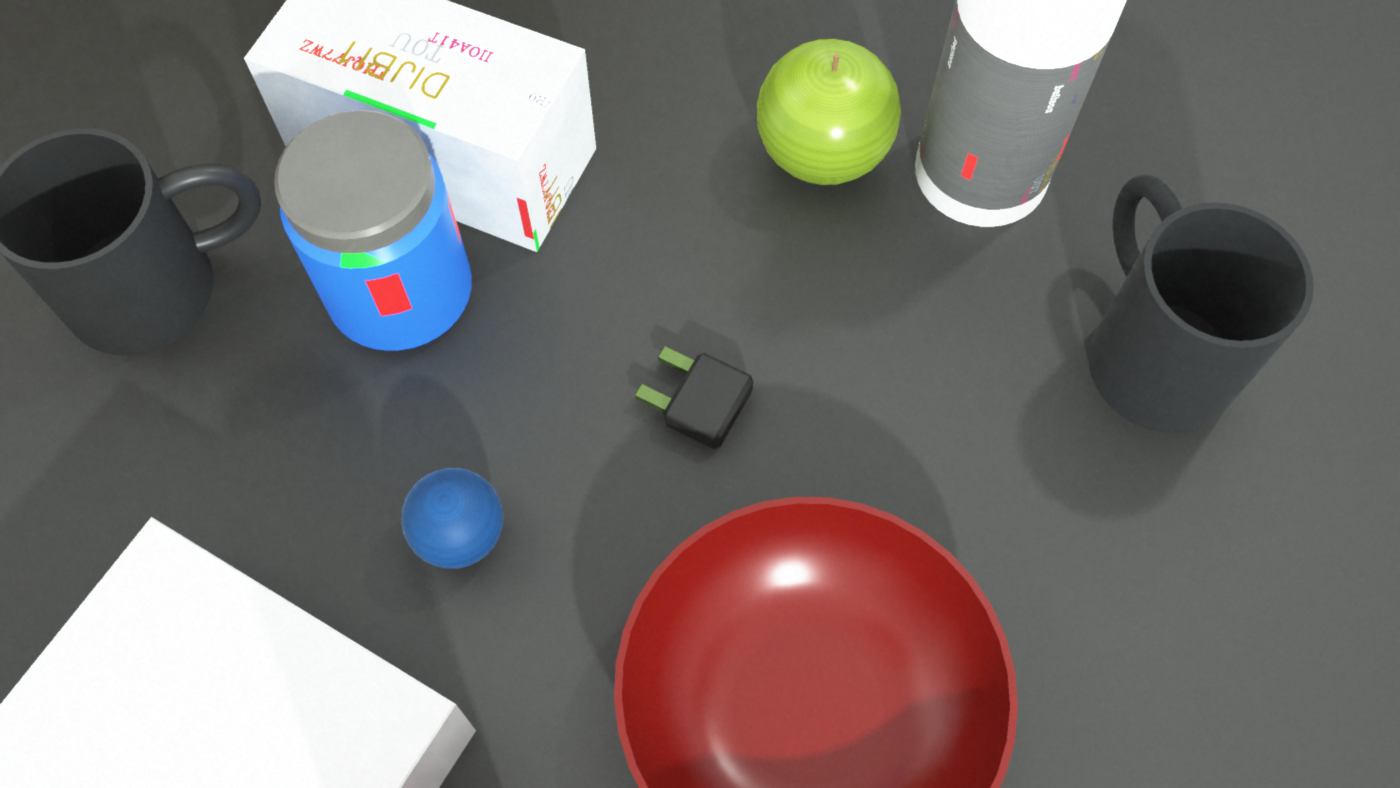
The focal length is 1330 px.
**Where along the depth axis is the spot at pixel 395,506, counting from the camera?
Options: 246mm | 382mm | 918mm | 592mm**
592mm

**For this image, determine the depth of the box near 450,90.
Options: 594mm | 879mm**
594mm

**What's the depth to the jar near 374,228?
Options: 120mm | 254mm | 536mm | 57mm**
536mm

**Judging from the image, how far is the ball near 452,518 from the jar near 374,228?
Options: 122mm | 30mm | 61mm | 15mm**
122mm

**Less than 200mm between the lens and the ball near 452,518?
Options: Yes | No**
No

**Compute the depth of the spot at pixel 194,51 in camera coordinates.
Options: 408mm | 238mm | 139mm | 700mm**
700mm

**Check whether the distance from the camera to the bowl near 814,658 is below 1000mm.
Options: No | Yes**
Yes

